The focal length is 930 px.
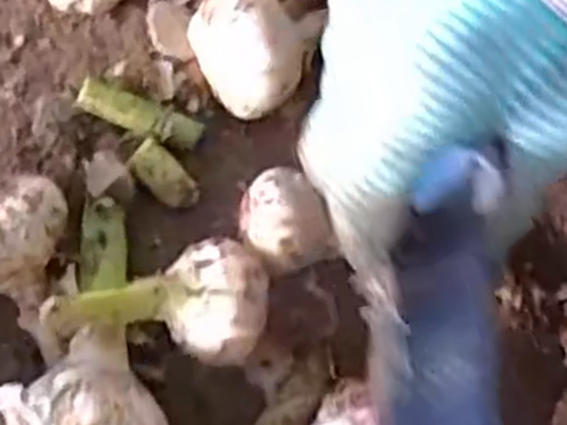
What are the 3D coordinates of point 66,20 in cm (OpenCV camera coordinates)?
(-10.6, -9.4, 44.3)

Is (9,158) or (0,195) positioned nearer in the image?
(0,195)

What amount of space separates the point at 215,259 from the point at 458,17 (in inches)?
7.13

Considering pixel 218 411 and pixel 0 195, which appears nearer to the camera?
pixel 0 195

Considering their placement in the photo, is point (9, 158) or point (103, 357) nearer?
point (103, 357)

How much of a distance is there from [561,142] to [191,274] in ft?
0.570

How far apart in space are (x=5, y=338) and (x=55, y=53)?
5.40 inches

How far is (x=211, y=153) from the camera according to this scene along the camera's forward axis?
0.442 metres

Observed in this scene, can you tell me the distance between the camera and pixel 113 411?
0.348 meters

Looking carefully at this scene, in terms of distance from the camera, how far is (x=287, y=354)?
412mm

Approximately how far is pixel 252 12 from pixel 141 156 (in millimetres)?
82

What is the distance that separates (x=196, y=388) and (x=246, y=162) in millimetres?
109

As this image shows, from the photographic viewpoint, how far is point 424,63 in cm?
22.6

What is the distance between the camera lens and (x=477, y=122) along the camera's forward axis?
0.778ft

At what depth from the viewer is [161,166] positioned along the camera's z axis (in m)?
0.413

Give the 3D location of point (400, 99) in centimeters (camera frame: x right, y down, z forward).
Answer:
(2.8, -2.8, 23.0)

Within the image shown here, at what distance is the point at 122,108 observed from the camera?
0.417 metres

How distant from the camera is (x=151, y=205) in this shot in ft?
1.350

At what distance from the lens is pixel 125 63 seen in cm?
43.6

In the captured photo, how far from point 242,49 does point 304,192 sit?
68 millimetres

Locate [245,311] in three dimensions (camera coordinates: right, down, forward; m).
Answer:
(-0.015, 0.039, 0.374)
